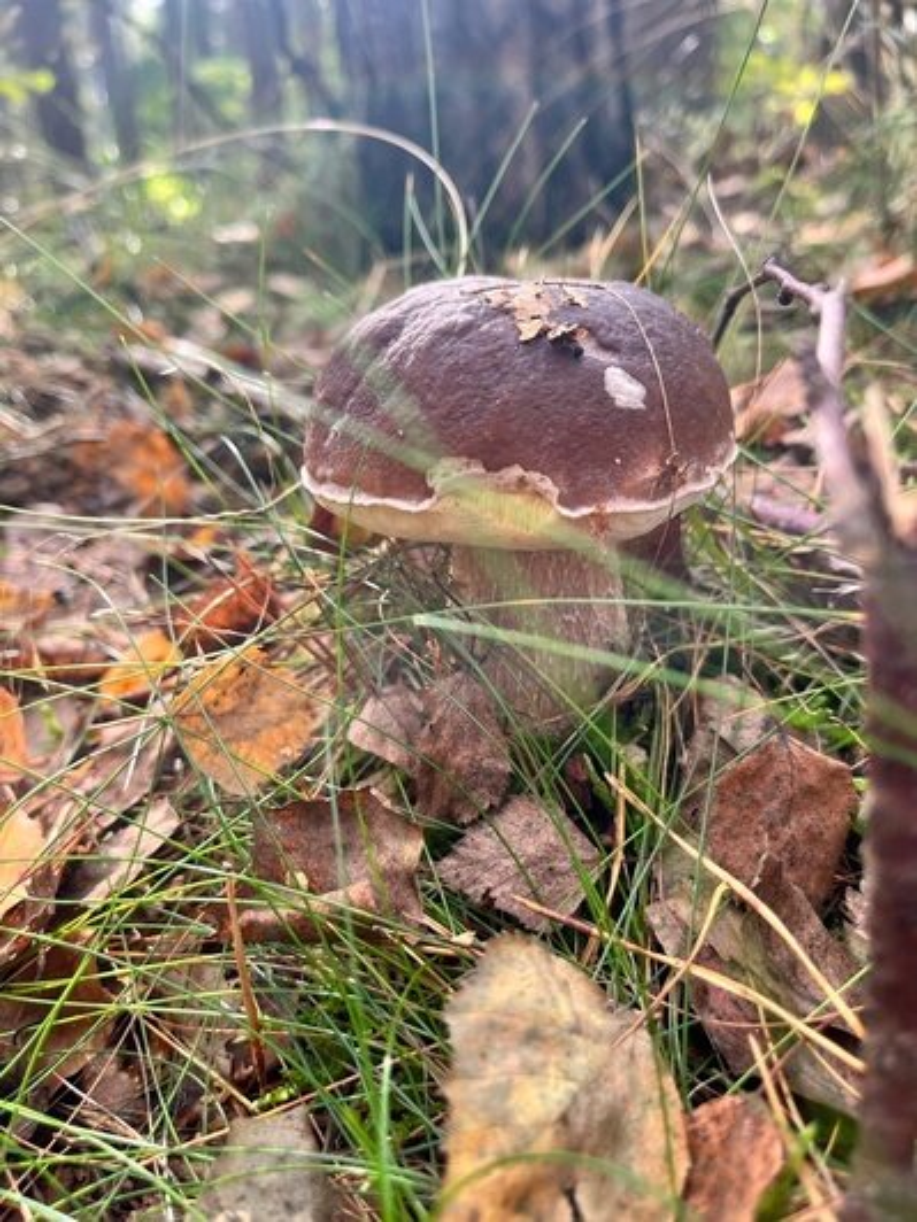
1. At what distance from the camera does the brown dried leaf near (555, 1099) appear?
26.3 cm or so.
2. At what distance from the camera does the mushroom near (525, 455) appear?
33.8 cm or so.
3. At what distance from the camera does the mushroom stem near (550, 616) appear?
38.5 cm or so.
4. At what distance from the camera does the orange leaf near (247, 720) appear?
37.9 cm or so.
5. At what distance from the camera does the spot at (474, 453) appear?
33.9 cm or so.
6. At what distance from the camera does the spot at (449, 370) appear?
34.8 cm or so.
